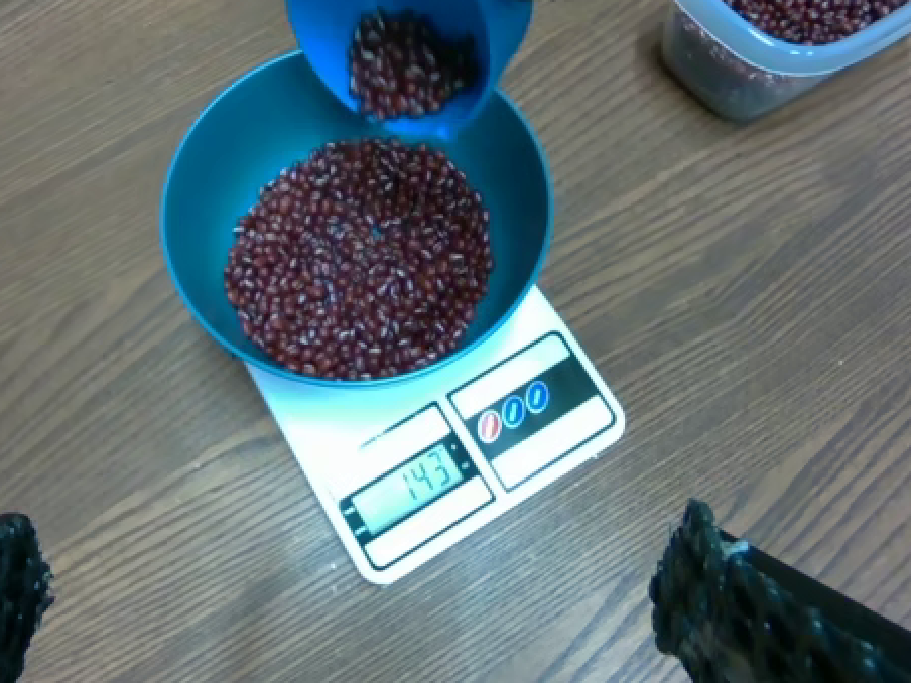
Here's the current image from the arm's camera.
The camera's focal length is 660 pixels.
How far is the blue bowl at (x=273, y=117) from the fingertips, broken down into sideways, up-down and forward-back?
5 cm left, 2 cm up, 27 cm forward
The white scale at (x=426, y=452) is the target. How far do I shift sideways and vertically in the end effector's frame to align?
3 cm right, 13 cm down
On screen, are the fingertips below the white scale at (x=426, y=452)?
yes
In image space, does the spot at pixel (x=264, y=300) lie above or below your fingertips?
above
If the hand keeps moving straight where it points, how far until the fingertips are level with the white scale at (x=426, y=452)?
~19 cm
